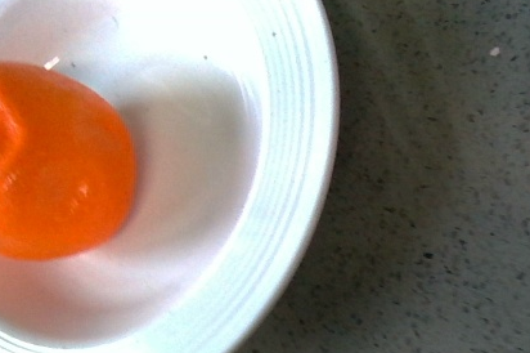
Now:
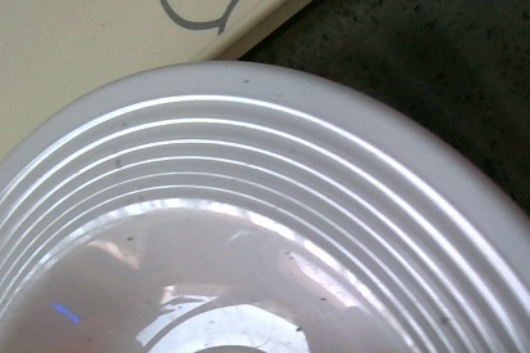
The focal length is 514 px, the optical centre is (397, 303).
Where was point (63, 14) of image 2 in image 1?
out of view
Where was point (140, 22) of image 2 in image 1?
out of view
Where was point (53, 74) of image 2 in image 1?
out of view
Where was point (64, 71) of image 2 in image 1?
out of view
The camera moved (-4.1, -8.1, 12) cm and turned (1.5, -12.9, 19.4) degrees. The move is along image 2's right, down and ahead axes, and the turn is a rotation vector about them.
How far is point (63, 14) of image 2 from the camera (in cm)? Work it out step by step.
Same point in image 1: out of view, so can't triangulate
Estimated depth ≈ 16.3 cm
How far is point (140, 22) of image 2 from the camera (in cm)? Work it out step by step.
Same point in image 1: out of view, so can't triangulate
Estimated depth ≈ 14.5 cm
